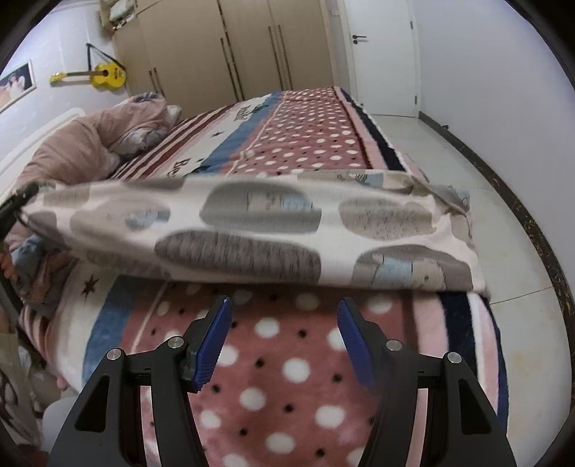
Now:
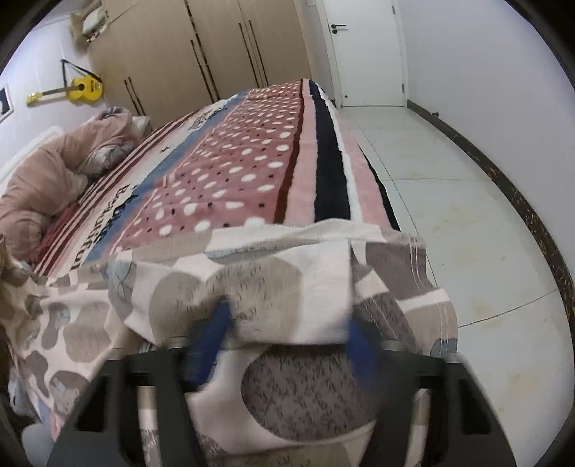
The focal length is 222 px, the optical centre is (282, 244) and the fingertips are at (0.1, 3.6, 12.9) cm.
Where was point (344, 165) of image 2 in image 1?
[398, 158]
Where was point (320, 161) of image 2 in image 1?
[382, 153]
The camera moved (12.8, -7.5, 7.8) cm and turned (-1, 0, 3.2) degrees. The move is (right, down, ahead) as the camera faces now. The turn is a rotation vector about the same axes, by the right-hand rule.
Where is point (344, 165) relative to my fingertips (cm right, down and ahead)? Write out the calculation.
Match in image 1: (398, 158)
Lens distortion: too large to triangulate
Estimated depth ≈ 26.8 cm
Right of the camera ≈ 8.1 cm
Down from the camera ≈ -10.4 cm
Offset = (right, down, depth) - fingertips = (8.1, -10.4, 26.8) - (0.1, 3.6, 12.9) = (8.0, -14.0, 13.9) cm
Is that point where the fingertips would close? no
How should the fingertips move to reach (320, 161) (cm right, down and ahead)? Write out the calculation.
Match in image 1: (382, 153)
Lens distortion: too large to triangulate
Estimated depth ≈ 27.9 cm
Right of the camera ≈ 5.1 cm
Down from the camera ≈ -11.2 cm
Offset = (right, down, depth) - fingertips = (5.1, -11.2, 27.9) - (0.1, 3.6, 12.9) = (5.0, -14.8, 15.0) cm
Is that point where the fingertips would close? no
